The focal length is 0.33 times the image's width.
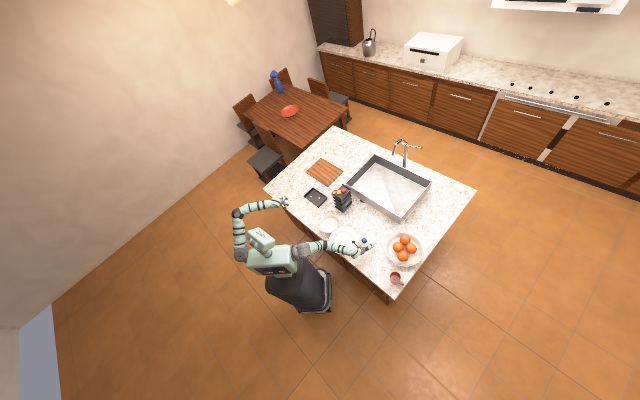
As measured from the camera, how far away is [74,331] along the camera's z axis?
3256mm

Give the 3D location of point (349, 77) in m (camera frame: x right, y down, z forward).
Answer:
(0.535, -2.222, 4.162)

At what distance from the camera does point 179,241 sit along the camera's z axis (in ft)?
12.127

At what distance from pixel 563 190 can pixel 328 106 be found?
3.124 m

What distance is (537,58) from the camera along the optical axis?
2599mm

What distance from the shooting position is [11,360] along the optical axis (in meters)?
3.148

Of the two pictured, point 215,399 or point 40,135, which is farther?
point 40,135

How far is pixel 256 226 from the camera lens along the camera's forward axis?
3500 mm

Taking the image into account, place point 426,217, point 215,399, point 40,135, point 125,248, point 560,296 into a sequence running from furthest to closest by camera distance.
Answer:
point 125,248 > point 40,135 > point 215,399 > point 560,296 > point 426,217

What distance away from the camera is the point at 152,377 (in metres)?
2.682

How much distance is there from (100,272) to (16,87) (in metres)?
2.739

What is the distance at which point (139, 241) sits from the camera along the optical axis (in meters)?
3.903

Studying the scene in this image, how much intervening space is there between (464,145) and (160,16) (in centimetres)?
443.1

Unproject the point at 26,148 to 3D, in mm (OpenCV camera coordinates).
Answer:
(-3383, -594, 2645)

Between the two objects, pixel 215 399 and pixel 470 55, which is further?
pixel 470 55

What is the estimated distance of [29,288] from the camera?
3.327 metres

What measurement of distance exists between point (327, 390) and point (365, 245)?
1584mm

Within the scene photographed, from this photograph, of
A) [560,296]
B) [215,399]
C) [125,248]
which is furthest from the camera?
[125,248]

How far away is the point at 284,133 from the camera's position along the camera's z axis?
329.9cm

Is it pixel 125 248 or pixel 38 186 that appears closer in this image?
pixel 38 186

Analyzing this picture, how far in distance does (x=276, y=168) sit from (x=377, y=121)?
78.43 inches

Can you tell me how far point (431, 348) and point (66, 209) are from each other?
486.2cm

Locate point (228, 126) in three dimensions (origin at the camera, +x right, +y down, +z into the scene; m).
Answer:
(-1.671, -1.342, 4.191)
